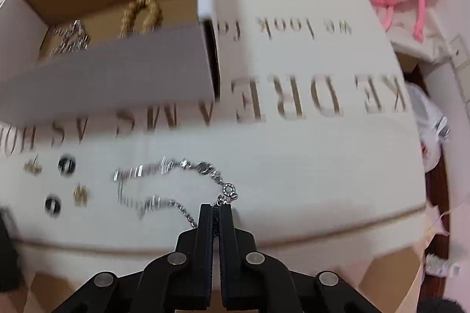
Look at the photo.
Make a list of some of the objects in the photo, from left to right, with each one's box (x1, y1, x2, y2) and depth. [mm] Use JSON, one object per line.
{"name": "gold earring", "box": [23, 155, 42, 176], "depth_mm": 147}
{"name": "black ring earring", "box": [44, 195, 61, 217], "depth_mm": 139}
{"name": "black ring earring", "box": [58, 155, 76, 176], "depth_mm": 146}
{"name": "gold earring", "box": [73, 184, 88, 206], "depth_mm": 140}
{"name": "silver chain necklace", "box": [113, 157, 238, 228], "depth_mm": 136}

